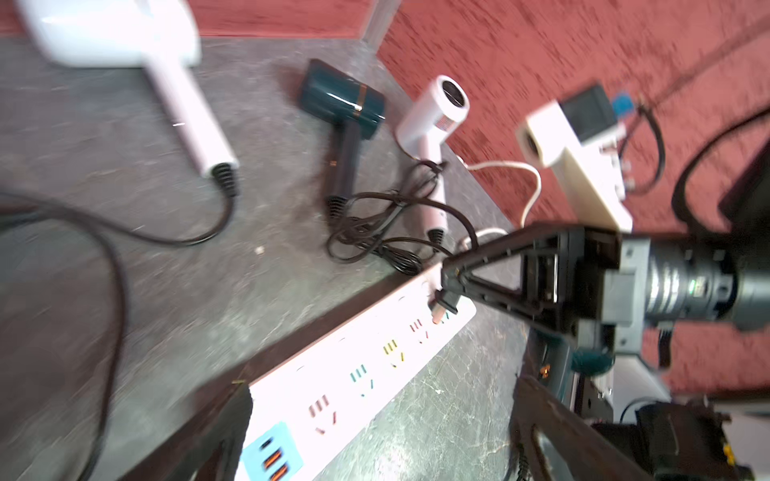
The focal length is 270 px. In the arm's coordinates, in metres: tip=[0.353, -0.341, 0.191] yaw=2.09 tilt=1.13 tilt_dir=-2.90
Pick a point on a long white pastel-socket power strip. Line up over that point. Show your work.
Long white pastel-socket power strip: pixel (319, 398)
Where the gripper would land: (285, 412)
Gap right in the image ≈ 0.024 m
Gap up in the image ≈ 0.009 m
Image right, in the arm's axes = (cos(yaw), sin(yaw)) = (cos(2.09), sin(2.09)) = (-0.496, 0.868)
Image up, in the arm's axes = (-sin(yaw), cos(yaw)) = (-0.868, -0.496)
Move = gap right * image right + gap up * image up = 0.024 * (-0.496, 0.868) + 0.009 * (-0.868, -0.496) = (-0.020, 0.016) m
Target = tip + move = (0.353, -0.341) + (-0.020, 0.016) = (0.333, -0.325) m
Distance to move = sqrt((-0.020)^2 + 0.016^2) = 0.026 m
Lined up to begin with (within 0.02 m)? 0.026 >= 0.02, so no
